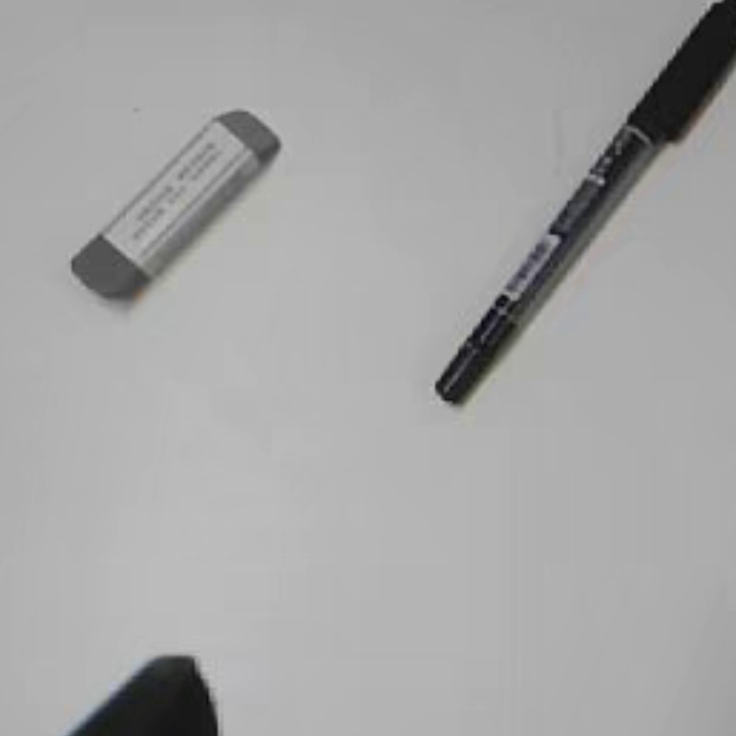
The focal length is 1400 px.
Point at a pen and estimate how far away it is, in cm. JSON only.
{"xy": [668, 107], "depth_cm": 38.4}
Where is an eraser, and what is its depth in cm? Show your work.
Location: (127, 256)
Edge pixels: (92, 289), (260, 121)
Apparent size = √((260 - 92)² + (289 - 121)²) = 238 px
True size ≈ 6.4 cm
Distance from the camera = focal length · true size / apparent size = 1400 · 6.4 / 238 = 37.6 cm
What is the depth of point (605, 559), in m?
0.370
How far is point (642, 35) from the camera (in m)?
0.396
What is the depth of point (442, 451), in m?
0.375
